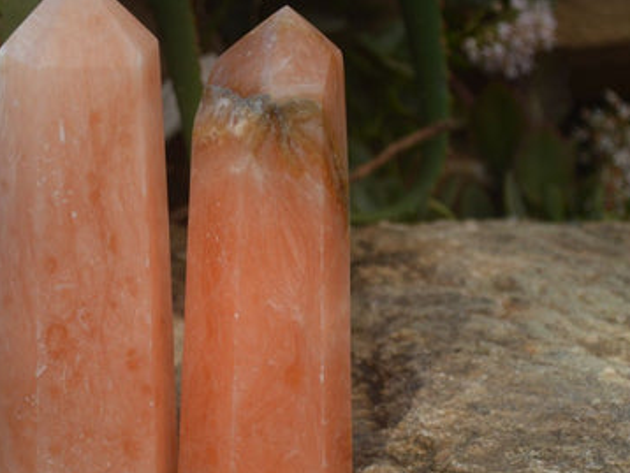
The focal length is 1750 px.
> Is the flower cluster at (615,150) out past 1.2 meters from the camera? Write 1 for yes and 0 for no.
0
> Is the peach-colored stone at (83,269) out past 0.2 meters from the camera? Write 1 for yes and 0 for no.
1
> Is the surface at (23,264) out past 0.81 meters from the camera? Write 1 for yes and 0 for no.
0
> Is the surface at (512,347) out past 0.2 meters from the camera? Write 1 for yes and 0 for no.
1
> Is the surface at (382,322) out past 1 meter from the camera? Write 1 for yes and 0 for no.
0
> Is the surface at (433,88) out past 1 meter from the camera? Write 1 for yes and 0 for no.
0
